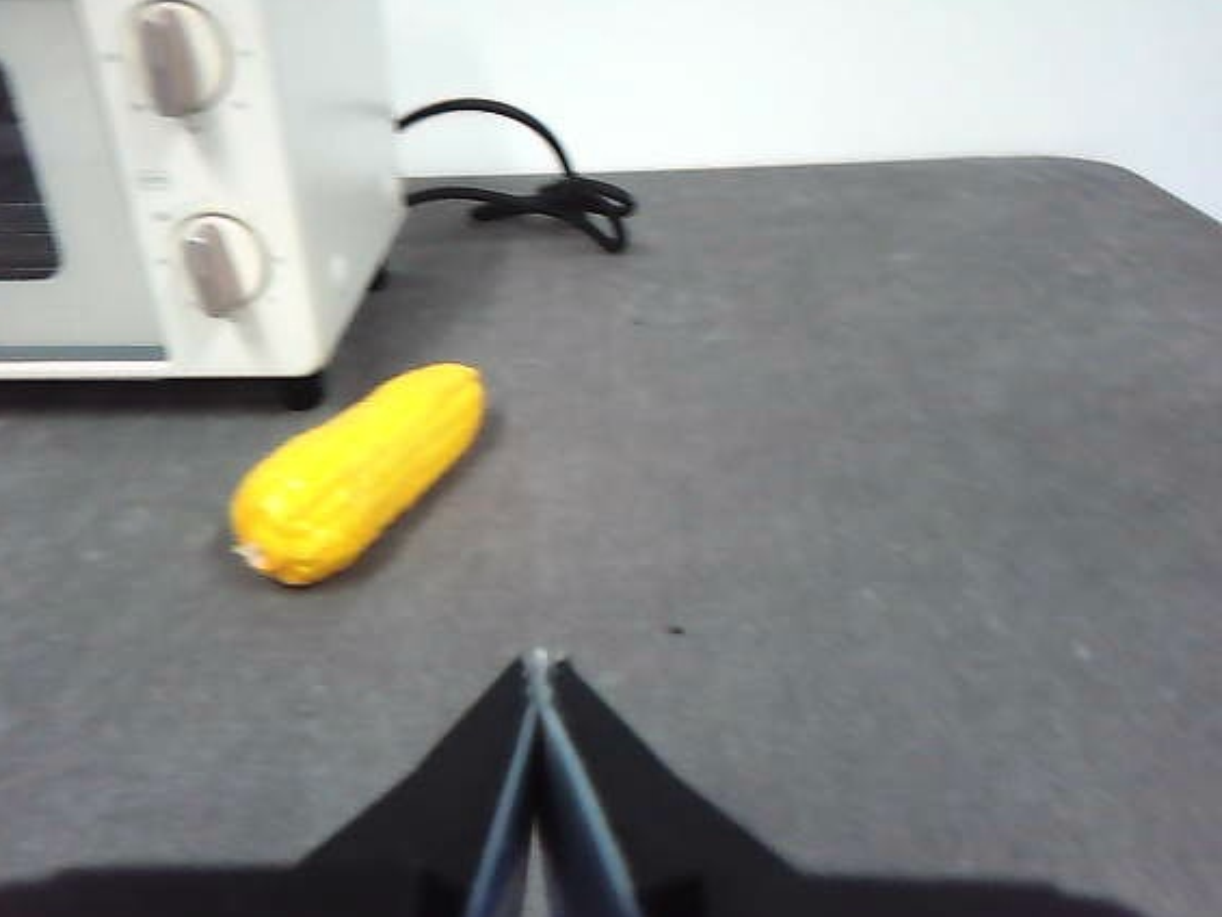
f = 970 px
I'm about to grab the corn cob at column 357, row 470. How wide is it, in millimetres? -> 43 millimetres
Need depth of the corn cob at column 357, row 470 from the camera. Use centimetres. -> 33.4 centimetres
